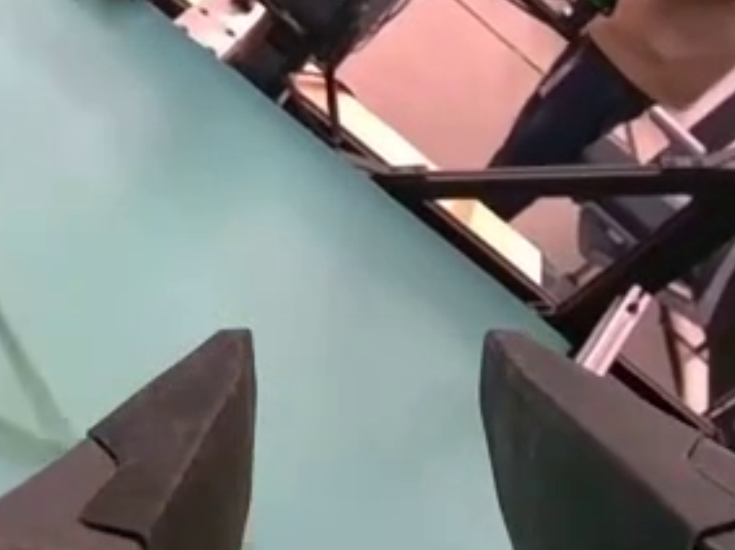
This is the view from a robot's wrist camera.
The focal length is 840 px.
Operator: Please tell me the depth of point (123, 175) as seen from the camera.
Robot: approximately 0.557 m
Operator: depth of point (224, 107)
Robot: approximately 0.688 m
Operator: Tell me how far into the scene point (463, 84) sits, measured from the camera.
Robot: approximately 3.597 m
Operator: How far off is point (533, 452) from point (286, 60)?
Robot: approximately 0.650 m
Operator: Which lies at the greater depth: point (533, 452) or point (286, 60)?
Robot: point (286, 60)
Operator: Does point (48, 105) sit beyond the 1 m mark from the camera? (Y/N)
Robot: N
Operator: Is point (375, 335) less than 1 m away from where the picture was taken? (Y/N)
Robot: Y
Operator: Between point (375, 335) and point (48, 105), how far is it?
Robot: approximately 0.284 m
